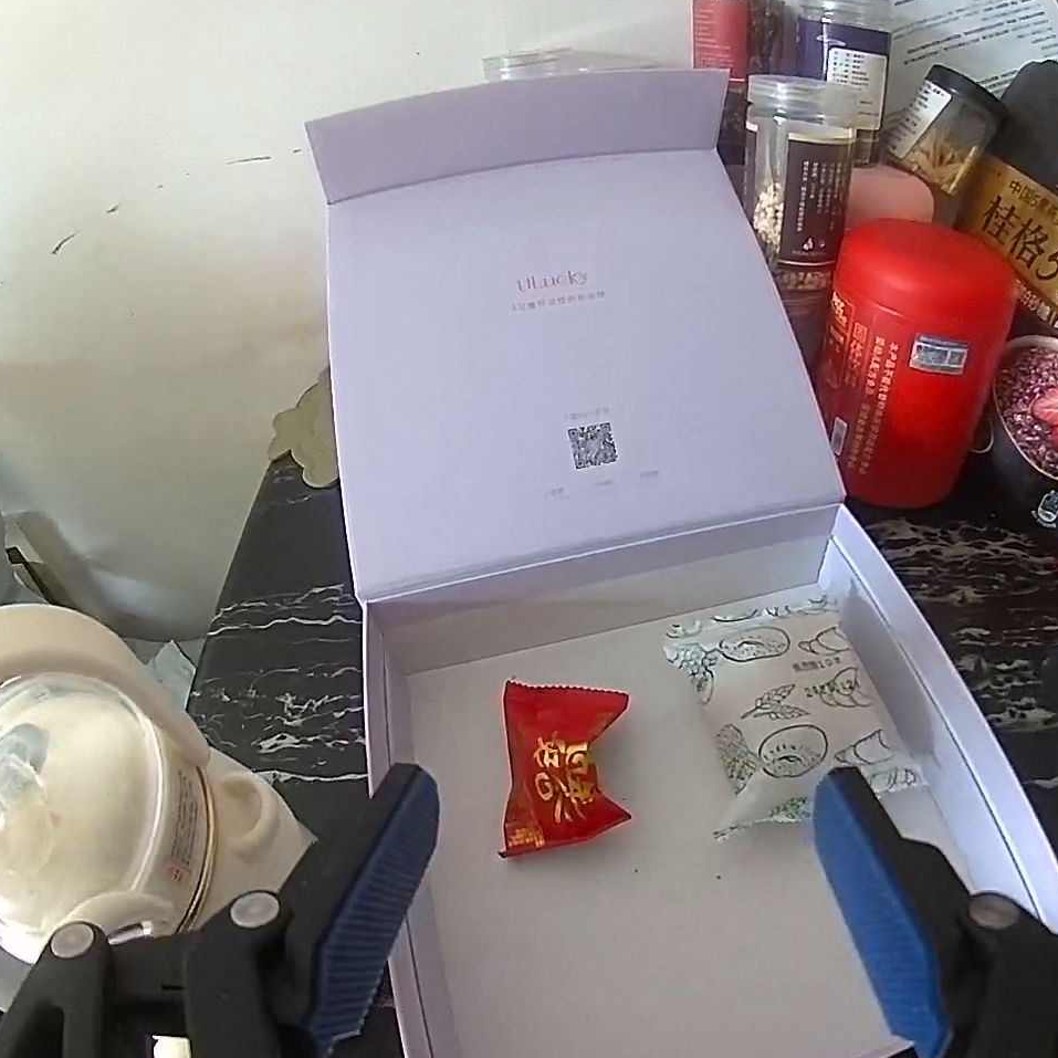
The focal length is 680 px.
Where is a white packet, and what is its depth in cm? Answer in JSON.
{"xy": [788, 729], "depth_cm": 24.2}
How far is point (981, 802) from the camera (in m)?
0.231
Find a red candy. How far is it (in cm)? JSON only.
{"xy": [562, 773], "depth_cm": 24.9}
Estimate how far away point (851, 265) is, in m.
0.306
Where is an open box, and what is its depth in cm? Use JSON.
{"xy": [965, 756], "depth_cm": 24.1}
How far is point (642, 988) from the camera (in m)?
0.222
